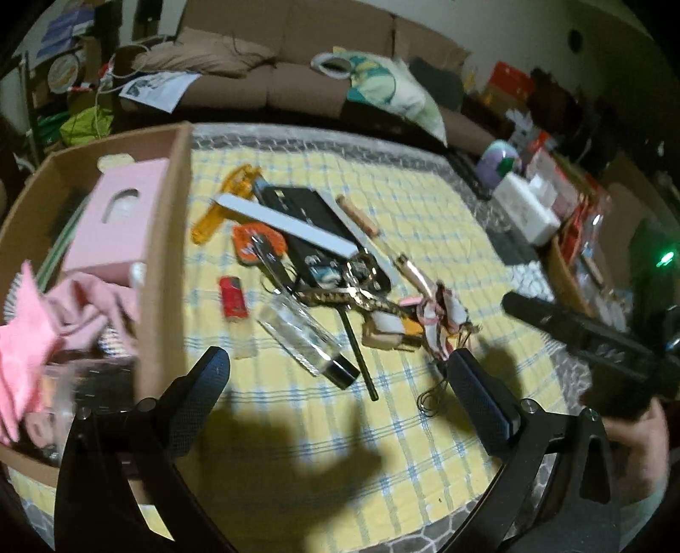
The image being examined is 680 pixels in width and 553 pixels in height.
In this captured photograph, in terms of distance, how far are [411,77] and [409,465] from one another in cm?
146.4

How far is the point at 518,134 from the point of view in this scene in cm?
144.2

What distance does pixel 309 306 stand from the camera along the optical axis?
25.6 centimetres

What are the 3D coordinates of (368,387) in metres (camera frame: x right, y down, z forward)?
(0.028, 0.103, 0.222)

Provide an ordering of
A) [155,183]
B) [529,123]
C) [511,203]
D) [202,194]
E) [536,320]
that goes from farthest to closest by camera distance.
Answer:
[529,123] > [511,203] > [202,194] > [155,183] > [536,320]

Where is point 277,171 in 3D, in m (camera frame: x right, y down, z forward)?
(-0.092, -0.158, 0.374)

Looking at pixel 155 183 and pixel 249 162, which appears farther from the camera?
pixel 249 162

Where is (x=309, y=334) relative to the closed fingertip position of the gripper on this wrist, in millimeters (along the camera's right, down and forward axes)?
(-26, 21, 107)

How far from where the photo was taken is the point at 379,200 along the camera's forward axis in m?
0.403

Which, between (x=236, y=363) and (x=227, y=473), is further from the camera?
(x=236, y=363)

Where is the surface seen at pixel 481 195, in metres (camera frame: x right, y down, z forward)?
(0.346, -0.189, 0.540)

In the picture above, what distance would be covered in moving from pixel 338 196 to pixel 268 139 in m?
0.213

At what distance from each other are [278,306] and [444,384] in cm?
18.9

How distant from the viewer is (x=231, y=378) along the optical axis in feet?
0.627

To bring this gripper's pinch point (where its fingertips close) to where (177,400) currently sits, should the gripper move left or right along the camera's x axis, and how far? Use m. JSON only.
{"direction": "left", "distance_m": 0.053}

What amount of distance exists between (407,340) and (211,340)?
18.4 cm

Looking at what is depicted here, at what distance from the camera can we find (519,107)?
1380mm

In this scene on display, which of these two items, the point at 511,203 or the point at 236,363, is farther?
the point at 511,203

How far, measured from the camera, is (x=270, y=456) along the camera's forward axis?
16.3cm

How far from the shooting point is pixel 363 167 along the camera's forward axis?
449 mm

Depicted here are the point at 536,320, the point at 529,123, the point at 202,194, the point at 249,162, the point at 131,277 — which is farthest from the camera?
the point at 529,123

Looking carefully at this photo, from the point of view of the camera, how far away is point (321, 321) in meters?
0.251

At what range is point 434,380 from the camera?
0.796ft

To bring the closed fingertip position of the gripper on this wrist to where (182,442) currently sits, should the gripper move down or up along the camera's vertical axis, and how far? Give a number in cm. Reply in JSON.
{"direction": "down", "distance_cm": 2.0}

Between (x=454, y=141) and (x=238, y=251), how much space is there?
1.225 m

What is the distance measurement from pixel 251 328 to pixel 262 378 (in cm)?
4.7

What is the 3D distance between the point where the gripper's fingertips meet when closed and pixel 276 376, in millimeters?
104
